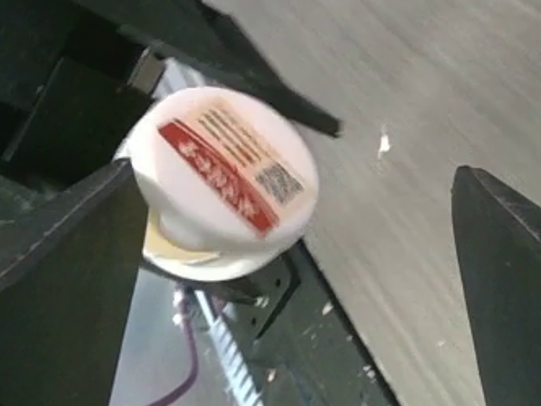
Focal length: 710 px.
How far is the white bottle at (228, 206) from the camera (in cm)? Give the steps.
True size ~ 4.6 cm
Endpoints: (200, 87), (245, 274)
Size in pixels = sqrt((245 - 200)**2 + (274 - 87)**2) = 192 px
Distance = focal length * true size / size in pixels = 710 * 4.6 / 192 = 17.0 cm
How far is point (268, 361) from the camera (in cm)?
51.0
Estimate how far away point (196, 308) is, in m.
0.606
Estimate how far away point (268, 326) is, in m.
0.519
